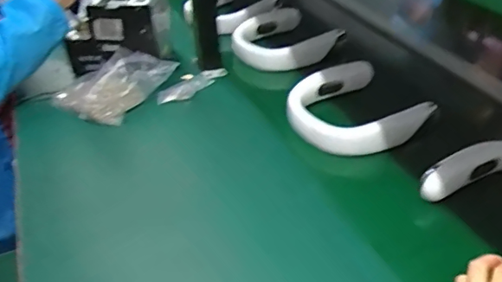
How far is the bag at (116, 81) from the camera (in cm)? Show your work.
Opposite edges: (52, 102), (179, 63)
Actual span ≈ 23.4 cm
Span in pixels = √((179 − 52)² + (102 − 63)²) = 133 px
Focal length ≈ 490 px
Depth = focal length × actual span ÷ span in pixels = 490 × 23.4 ÷ 133 = 86.2 cm
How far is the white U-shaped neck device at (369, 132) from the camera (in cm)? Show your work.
Opposite edges: (286, 108), (437, 108)
Actual span ≈ 24.7 cm
Span in pixels = 437 − 286 = 151 px
Depth = focal length × actual span ÷ span in pixels = 490 × 24.7 ÷ 151 = 80.2 cm
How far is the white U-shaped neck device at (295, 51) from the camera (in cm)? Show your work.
Opposite edges: (232, 33), (345, 33)
Actual span ≈ 23.8 cm
Span in pixels = 345 − 232 = 113 px
Depth = focal length × actual span ÷ span in pixels = 490 × 23.8 ÷ 113 = 103.2 cm
